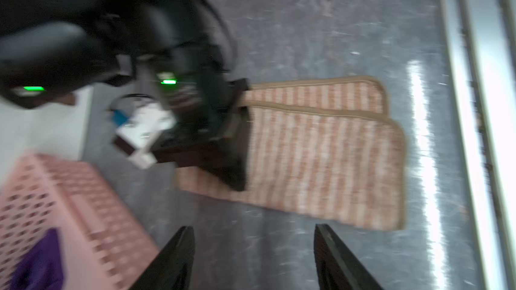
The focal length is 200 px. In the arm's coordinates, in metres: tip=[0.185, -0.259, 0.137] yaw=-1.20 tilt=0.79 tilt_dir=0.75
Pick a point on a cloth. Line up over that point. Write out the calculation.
Cloth: pixel (321, 153)
Going straight down, the gripper lands at: (297, 201)
Error right in the image: about 0.029 m
Error up in the image: about 0.046 m
Image right, in the arm's axes = (cos(yaw), sin(yaw)) = (cos(-1.20), sin(-1.20)) = (0.362, -0.932)
Image up, in the arm's axes = (-sin(yaw), cos(yaw)) = (0.932, 0.362)
Move = error right * image right + error up * image up = 0.029 * (0.362, -0.932) + 0.046 * (0.932, 0.362) = (0.053, -0.010) m
New position = tip + move = (0.185, -0.259) + (0.053, -0.010) = (0.238, -0.269) m
Length of the move = sqrt(0.053^2 + (-0.010)^2) = 0.054 m
Lined up before moving (within 0.02 m)? 0.054 >= 0.02, so no
